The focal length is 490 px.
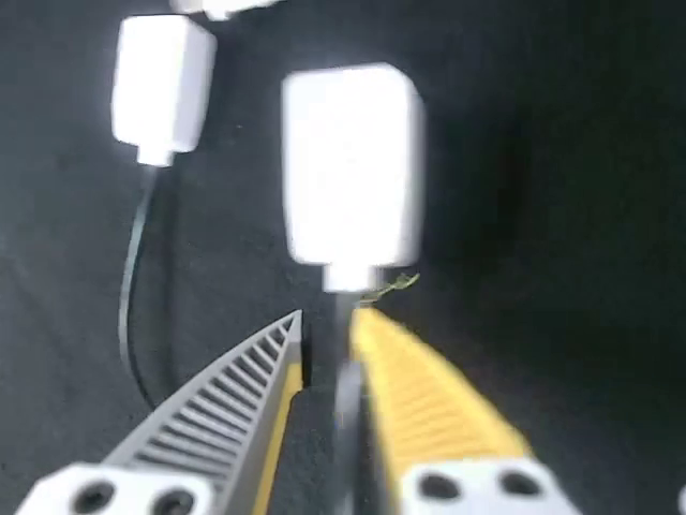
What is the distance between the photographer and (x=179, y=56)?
0.610ft

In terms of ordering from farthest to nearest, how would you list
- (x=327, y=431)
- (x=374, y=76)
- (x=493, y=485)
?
(x=327, y=431)
(x=374, y=76)
(x=493, y=485)

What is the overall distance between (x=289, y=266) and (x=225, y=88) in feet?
0.265

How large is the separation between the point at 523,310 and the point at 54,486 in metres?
0.127

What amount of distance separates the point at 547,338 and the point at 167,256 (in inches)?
5.97

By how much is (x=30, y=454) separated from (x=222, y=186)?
0.169 meters

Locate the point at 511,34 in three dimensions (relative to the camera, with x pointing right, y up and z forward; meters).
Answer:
(0.057, 0.069, 0.156)

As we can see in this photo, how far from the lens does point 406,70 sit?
170 millimetres

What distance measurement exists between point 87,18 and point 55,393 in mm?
183

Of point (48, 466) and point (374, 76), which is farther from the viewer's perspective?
point (48, 466)

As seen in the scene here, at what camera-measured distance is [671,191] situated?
13.6 centimetres

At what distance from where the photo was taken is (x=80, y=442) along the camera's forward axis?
22.7 centimetres

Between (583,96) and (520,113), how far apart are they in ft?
0.059

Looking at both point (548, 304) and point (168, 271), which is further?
point (168, 271)

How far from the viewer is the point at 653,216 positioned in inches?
5.40

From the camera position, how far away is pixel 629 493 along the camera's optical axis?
13.4 centimetres

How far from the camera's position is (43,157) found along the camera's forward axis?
0.818ft

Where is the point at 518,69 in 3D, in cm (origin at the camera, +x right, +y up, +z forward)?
(5.9, 5.8, 15.5)

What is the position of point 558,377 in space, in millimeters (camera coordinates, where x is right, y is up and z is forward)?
(67, -37, 144)

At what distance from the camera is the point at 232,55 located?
0.664ft

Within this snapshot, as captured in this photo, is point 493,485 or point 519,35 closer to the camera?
point 493,485

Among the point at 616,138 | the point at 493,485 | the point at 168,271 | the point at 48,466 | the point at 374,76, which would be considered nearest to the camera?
the point at 493,485

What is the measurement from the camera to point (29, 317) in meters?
0.247
